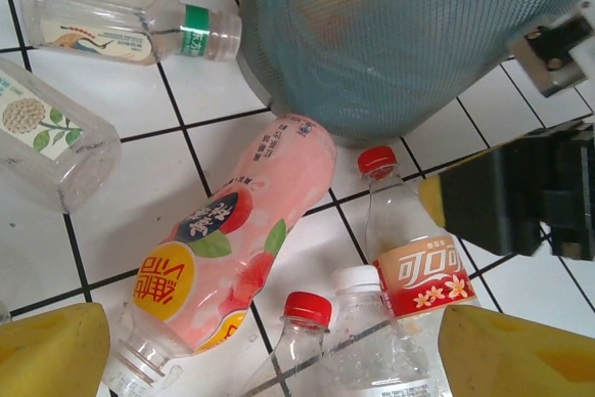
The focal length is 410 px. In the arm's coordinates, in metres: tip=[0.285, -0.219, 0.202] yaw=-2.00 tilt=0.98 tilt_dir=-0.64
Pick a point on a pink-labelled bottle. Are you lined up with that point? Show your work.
Pink-labelled bottle: at (200, 278)
Going straight down, the gripper lands at: (180, 365)
Error right in the picture ≈ -0.001 m
Error up in the picture ≈ 0.040 m
Picture right, in the arm's axes = (cos(yaw), sin(yaw)) = (cos(-2.00), sin(-2.00)) = (-0.416, -0.909)
Picture up, in the arm's axes = (-sin(yaw), cos(yaw)) = (0.909, -0.416)
Move = error right · picture right + error up · picture up = -0.001 · (-0.416, -0.909) + 0.040 · (0.909, -0.416) = (0.037, -0.016) m
New position = tip + move = (0.285, -0.219) + (0.037, -0.016) = (0.322, -0.235) m
Length of the move = √(0.037² + (-0.016)²) = 0.040 m
Lined up (within 0.02 m)? 0.040 ≥ 0.02, so no
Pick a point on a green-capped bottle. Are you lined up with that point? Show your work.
Green-capped bottle: at (87, 7)
Going straight down, the gripper lands at: (180, 365)
Error right in the picture ≈ -0.096 m
Error up in the picture ≈ 0.227 m
Picture right, in the arm's axes = (cos(yaw), sin(yaw)) = (cos(-2.00), sin(-2.00)) = (-0.416, -0.909)
Picture up, in the arm's axes = (-sin(yaw), cos(yaw)) = (0.909, -0.416)
Move = error right · picture right + error up · picture up = -0.096 · (-0.416, -0.909) + 0.227 · (0.909, -0.416) = (0.246, -0.007) m
New position = tip + move = (0.285, -0.219) + (0.246, -0.007) = (0.531, -0.226) m
Length of the move = √(0.246² + (-0.007)²) = 0.246 m
Lined up (within 0.02 m)? 0.246 ≥ 0.02, so no
